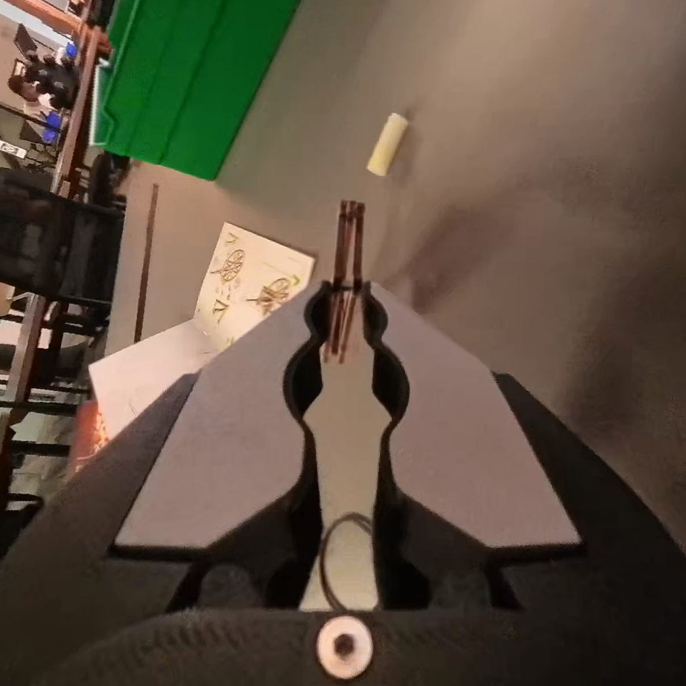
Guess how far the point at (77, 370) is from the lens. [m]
4.681 meters
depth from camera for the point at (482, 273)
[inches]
6.6 inches
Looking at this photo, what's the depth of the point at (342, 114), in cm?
26.8 centimeters
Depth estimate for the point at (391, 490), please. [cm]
7.5 centimeters
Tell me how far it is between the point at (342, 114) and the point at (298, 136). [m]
0.052 meters
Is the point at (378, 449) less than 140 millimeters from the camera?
no
